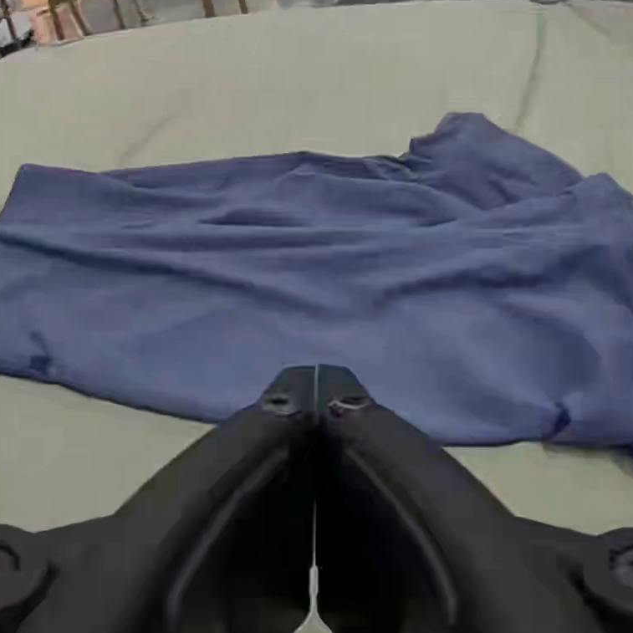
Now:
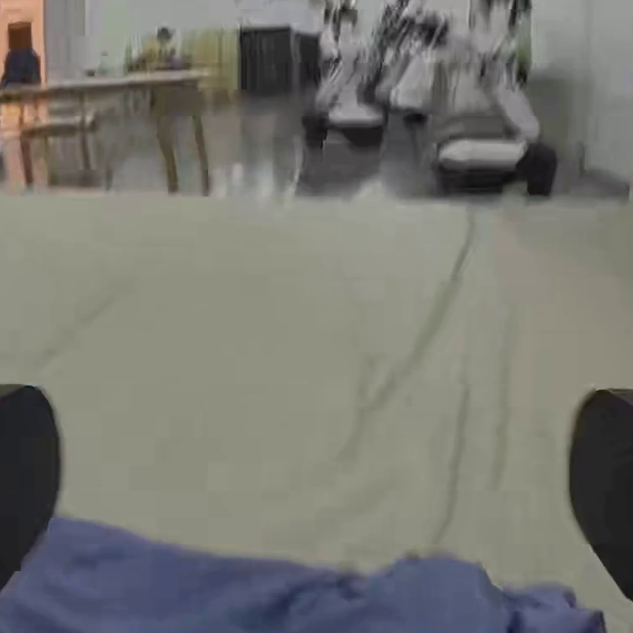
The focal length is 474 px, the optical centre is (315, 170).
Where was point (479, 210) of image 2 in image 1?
[544, 4]
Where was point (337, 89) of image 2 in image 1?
out of view
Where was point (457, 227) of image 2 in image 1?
[528, 15]
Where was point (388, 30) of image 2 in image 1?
out of view
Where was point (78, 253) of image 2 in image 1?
[120, 87]
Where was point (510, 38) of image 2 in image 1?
out of view
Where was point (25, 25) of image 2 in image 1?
out of view
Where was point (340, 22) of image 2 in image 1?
out of view
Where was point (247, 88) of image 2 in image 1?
out of view
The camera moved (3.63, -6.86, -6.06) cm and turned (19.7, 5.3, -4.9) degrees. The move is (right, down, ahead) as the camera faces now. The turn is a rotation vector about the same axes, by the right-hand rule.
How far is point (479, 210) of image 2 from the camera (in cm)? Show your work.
Same point in image 1: (544, 4)
Lens distortion: too large to triangulate
Depth: about 107.2 cm
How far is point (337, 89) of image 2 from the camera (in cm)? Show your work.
Same point in image 1: out of view, so can't triangulate
Depth: about 399.5 cm
